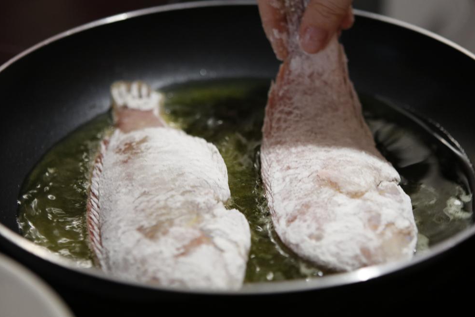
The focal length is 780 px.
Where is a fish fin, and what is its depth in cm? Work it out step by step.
Location: (95, 207)
Opposite edges: (96, 261), (104, 140)
Size in pixels = sqrt((104 - 96)**2 + (261 - 140)**2) = 121 px
Actual size ~ 6.2 cm
Depth = focal length * actual size / size in pixels = 780 * 6.2 / 121 = 40.0 cm
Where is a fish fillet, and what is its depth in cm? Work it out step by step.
Location: (163, 202)
Opposite edges: (111, 87), (203, 287)
Size in pixels = sqrt((203 - 111)**2 + (287 - 87)**2) = 220 px
Actual size ~ 10.8 cm
Depth = focal length * actual size / size in pixels = 780 * 10.8 / 220 = 38.3 cm
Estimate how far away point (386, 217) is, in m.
0.38
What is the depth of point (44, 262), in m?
0.32
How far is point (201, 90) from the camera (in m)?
0.52
